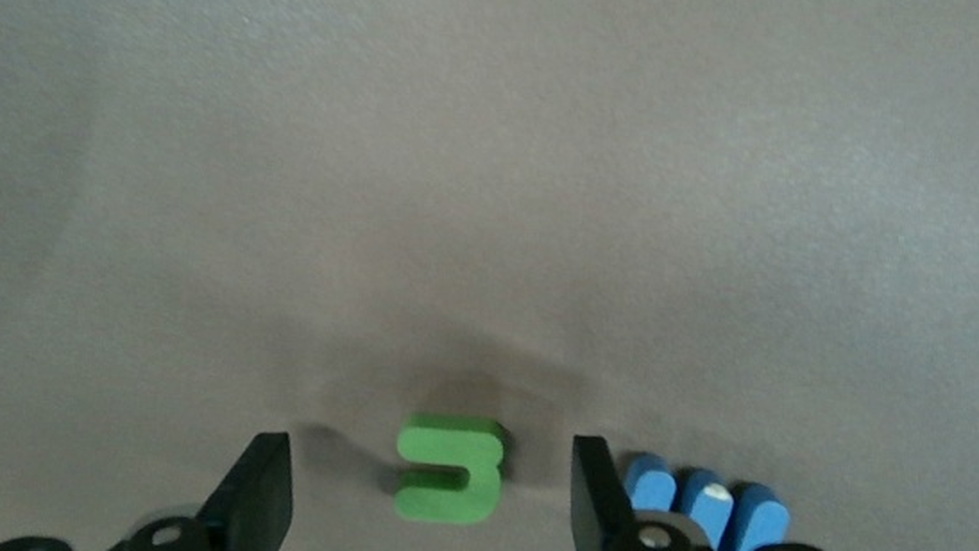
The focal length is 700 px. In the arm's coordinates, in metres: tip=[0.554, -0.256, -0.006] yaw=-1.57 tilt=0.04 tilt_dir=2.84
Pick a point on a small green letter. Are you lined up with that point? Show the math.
Small green letter: pixel (460, 494)
Going straight down, the gripper lands at: (429, 491)
Gap right in the picture ≈ 0.008 m
Gap up in the picture ≈ 0.002 m
Picture right, in the arm's axes = (cos(yaw), sin(yaw)) = (cos(-1.57), sin(-1.57)) = (0.001, -1.000)
Picture up, in the arm's axes = (-sin(yaw), cos(yaw)) = (1.000, 0.001)
Move = gap right × picture right + gap up × picture up = 0.008 × (0.001, -1.000) + 0.002 × (1.000, 0.001) = (0.002, -0.008) m
Target = tip + move = (0.554, -0.256) + (0.002, -0.008) = (0.556, -0.264) m
Distance to move = √(0.002² + (-0.008)²) = 0.008 m
Lined up (within 0.02 m)? 0.008 < 0.02, so yes
